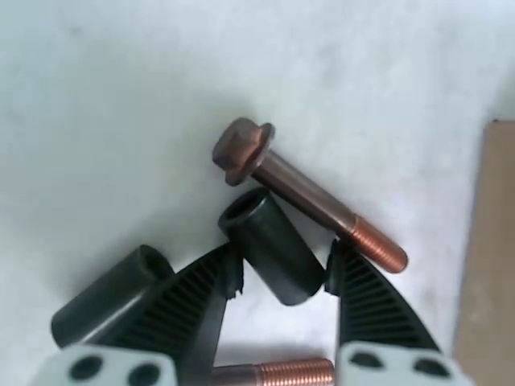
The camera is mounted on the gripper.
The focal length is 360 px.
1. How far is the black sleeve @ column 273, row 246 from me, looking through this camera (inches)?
4.2 inches
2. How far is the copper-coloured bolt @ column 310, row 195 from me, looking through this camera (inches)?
4.4 inches
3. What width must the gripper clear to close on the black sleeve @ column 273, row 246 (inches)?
0.7 inches
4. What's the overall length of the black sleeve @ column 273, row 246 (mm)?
38 millimetres
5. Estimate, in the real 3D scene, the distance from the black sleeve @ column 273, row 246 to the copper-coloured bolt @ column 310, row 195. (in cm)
1.9 centimetres
